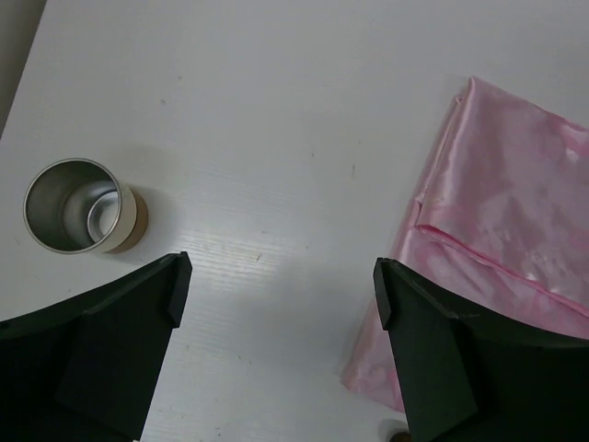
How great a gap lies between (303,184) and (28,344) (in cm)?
31.3

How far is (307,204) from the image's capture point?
36.6 cm

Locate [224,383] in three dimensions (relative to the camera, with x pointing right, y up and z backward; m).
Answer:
(-0.068, -0.153, -0.345)

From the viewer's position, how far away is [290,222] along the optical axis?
362 millimetres

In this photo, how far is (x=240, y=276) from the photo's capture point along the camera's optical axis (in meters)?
0.355

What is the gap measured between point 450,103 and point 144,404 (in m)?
0.401

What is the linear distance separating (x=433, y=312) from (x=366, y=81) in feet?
1.142

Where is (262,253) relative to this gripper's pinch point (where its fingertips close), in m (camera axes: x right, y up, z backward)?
(-0.025, -0.012, -0.208)

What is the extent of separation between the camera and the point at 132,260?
35.8 cm

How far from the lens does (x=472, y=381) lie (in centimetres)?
7.2

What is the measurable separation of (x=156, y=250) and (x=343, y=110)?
24.1cm

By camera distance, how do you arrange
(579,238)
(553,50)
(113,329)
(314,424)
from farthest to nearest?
(553,50)
(579,238)
(314,424)
(113,329)

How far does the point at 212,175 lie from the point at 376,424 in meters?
0.294

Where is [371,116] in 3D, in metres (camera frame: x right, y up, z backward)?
(0.082, 0.115, -0.385)

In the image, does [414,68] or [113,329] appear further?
[414,68]

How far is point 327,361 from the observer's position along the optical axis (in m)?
0.342

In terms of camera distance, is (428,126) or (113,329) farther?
(428,126)

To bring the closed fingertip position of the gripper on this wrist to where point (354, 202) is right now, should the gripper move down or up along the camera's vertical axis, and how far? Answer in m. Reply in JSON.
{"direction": "up", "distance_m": 0.039}

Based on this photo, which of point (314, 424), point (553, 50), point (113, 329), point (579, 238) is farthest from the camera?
point (553, 50)

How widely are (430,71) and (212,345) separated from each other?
369 millimetres

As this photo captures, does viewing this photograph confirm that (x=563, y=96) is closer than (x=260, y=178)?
No

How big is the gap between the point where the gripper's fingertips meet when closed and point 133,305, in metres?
0.060

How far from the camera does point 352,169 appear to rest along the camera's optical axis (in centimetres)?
37.4

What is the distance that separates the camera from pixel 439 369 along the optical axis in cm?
8.9

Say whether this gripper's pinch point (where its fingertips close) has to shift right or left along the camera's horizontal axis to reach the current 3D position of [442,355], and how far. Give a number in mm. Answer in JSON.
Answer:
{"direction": "right", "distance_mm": 42}

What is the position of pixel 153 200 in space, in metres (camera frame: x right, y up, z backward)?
(-0.144, 0.024, -0.367)

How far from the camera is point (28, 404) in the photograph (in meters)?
0.067
